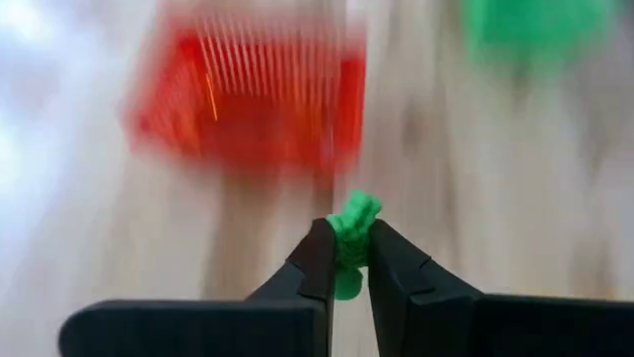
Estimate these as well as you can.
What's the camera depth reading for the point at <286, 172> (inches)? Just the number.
10

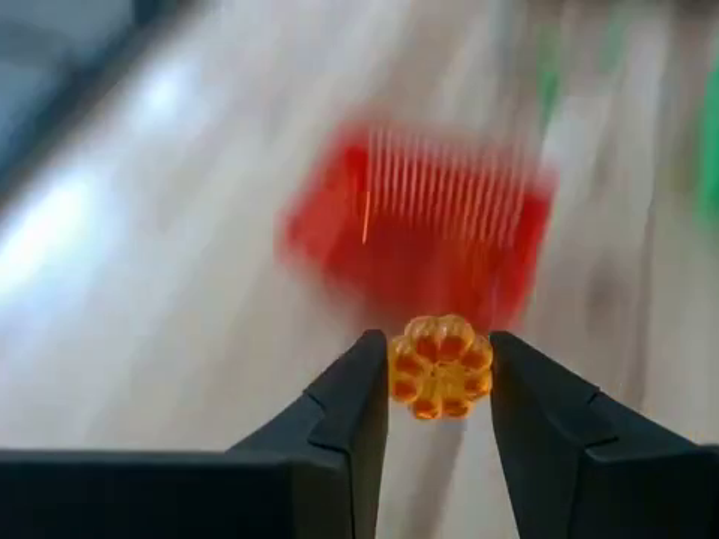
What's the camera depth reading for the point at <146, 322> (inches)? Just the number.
14

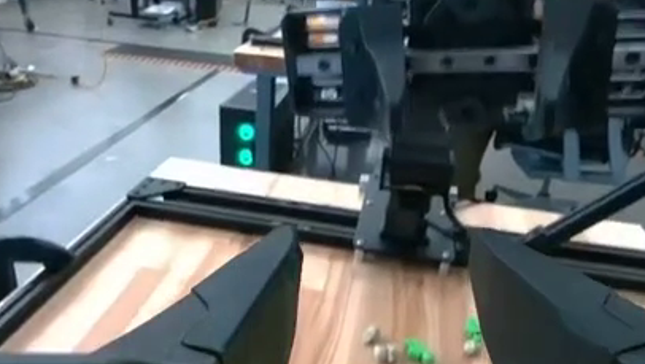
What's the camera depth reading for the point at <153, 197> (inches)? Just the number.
28

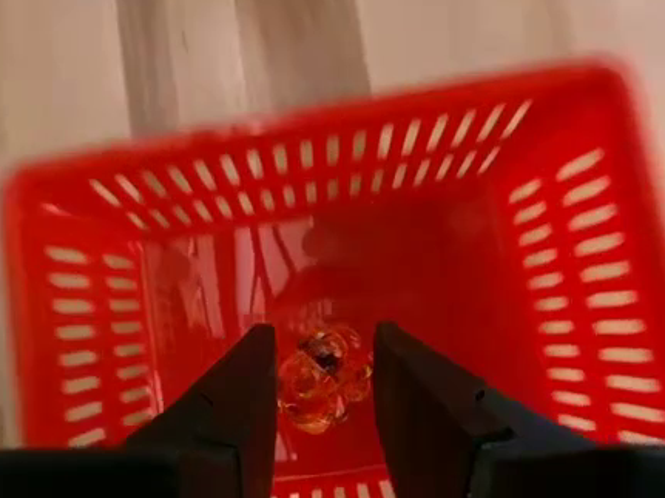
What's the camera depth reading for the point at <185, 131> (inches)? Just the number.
7

